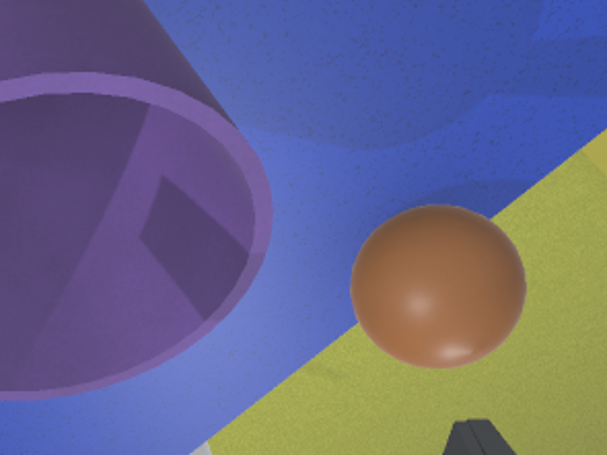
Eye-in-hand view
**Question:** Estimate, in the real 3D scene, the distance from the ball located at column 439, row 287 to the surface at column 375, row 48.
**Answer:** 0.076 metres

**Question:** Estimate, in the real 3D scene, the distance from the cup located at column 29, row 188 to the surface at column 151, row 402.
**Answer:** 0.180 metres

**Question:** Estimate, in the real 3D scene, the distance from the surface at column 517, row 64 to the surface at column 433, row 276.
**Answer:** 0.070 metres

**Question:** Estimate, in the real 3D scene, the distance from the surface at column 498, row 332 to the surface at column 287, row 31.
**Answer:** 0.118 metres

